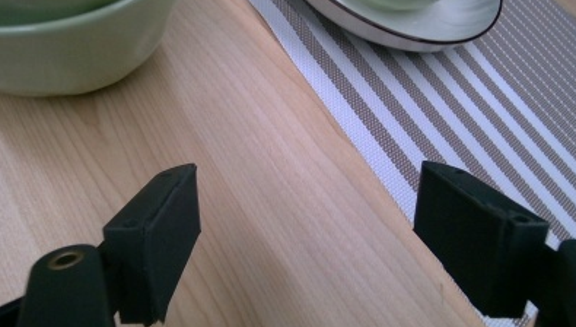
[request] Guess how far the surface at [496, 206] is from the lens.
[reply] 71mm.
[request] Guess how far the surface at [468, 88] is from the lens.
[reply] 228mm.
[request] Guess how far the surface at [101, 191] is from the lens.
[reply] 134mm.
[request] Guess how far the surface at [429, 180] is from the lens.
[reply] 93mm.
